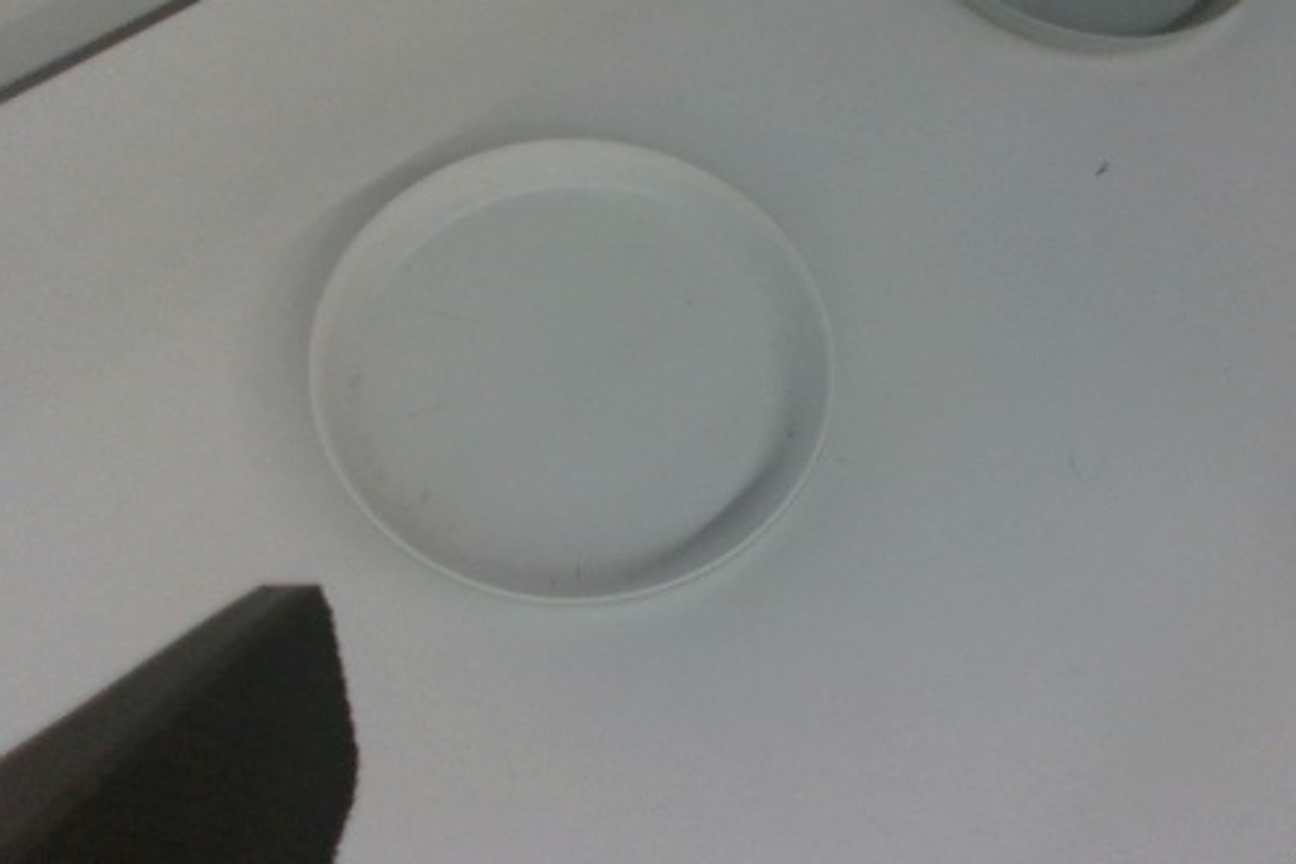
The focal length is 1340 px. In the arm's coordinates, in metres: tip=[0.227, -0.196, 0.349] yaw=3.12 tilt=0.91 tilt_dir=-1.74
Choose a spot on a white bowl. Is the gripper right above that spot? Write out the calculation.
White bowl: at (569, 371)
Where the gripper would land: below the picture
Offset right in the picture ≈ -0.037 m
Offset up in the picture ≈ 0.206 m
Picture right, in the arm's axes = (cos(yaw), sin(yaw)) = (cos(3.12), sin(3.12)) = (-1.000, 0.022)
Picture up, in the arm's axes = (-sin(yaw), cos(yaw)) = (-0.022, -1.000)
Move = offset right × picture right + offset up × picture up = -0.037 × (-1.000, 0.022) + 0.206 × (-0.022, -1.000) = (0.032, -0.207) m
Target = tip + move = (0.227, -0.196) + (0.032, -0.207) = (0.259, -0.403) m
Length of the move = √(0.032² + (-0.207)²) = 0.209 m
Lined up (within 0.02 m)? 0.209 ≥ 0.02, so no
